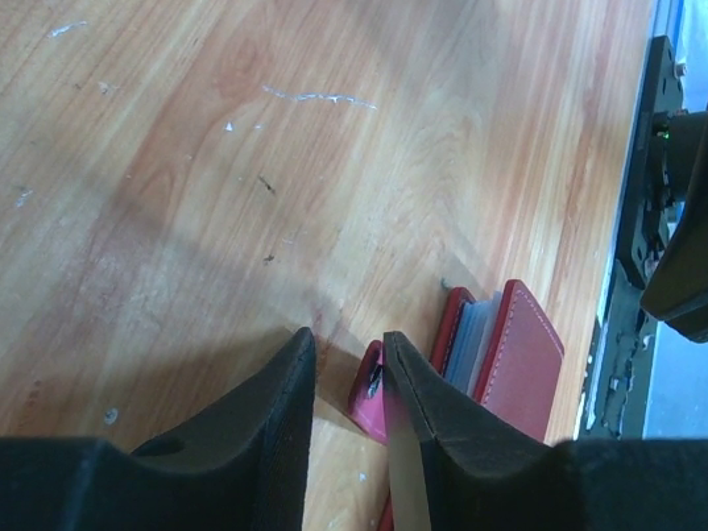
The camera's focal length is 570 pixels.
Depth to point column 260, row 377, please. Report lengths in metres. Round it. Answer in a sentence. The distance between the lens and point column 260, row 377 is 0.11 meters.
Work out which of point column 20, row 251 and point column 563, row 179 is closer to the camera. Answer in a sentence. Between point column 20, row 251 and point column 563, row 179, the lens is nearest to point column 20, row 251.
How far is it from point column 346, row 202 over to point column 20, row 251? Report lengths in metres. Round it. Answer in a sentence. From point column 346, row 202 to point column 20, row 251 it is 0.09 meters.
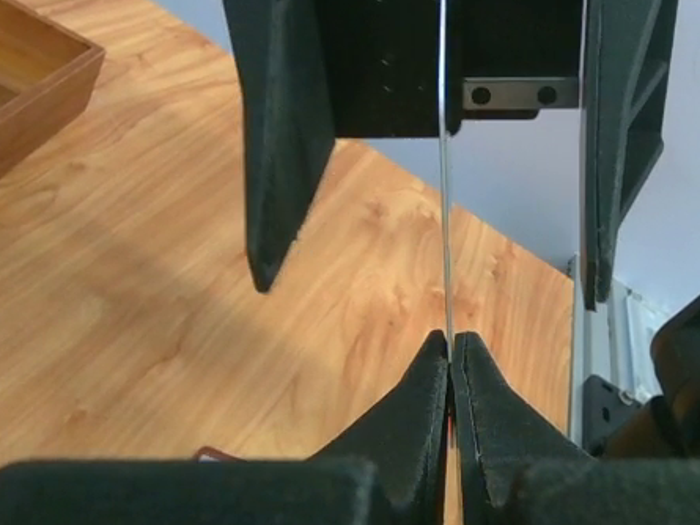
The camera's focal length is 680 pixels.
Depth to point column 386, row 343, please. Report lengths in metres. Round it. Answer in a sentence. The distance between the lens and point column 386, row 343 is 0.45 meters.
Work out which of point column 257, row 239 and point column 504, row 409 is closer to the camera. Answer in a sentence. Between point column 257, row 239 and point column 504, row 409, the lens is nearest to point column 504, row 409.
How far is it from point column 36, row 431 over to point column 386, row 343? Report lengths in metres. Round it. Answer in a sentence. From point column 36, row 431 to point column 386, row 343 it is 0.21 meters.
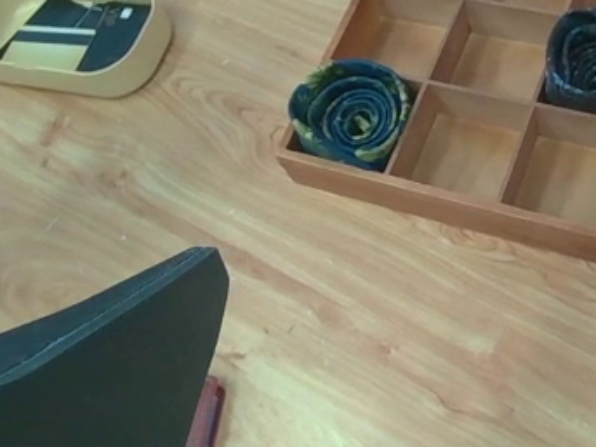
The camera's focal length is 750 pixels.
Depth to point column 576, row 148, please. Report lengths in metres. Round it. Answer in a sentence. The distance between the lens and point column 576, row 148 is 0.53 meters.
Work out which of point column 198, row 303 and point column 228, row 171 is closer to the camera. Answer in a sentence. Between point column 198, row 303 and point column 228, row 171, the lens is nearest to point column 198, row 303.
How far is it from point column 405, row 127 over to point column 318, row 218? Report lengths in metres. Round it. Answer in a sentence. From point column 405, row 127 to point column 318, row 218 it is 0.10 meters.
